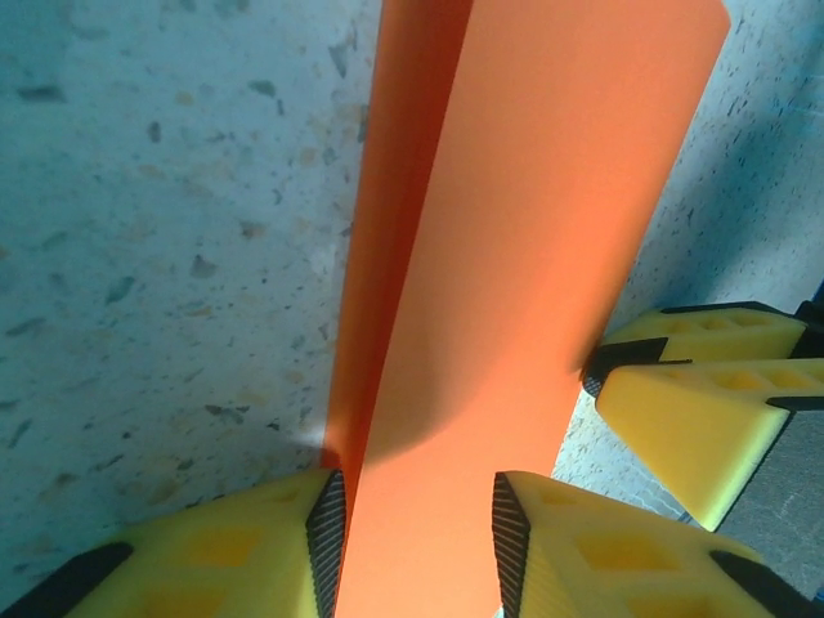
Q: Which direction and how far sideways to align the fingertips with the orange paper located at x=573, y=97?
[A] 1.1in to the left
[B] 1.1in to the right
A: B
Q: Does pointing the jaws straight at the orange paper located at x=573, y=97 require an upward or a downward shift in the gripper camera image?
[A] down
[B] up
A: B
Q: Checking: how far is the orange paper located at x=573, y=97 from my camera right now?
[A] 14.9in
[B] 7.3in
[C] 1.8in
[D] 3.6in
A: D
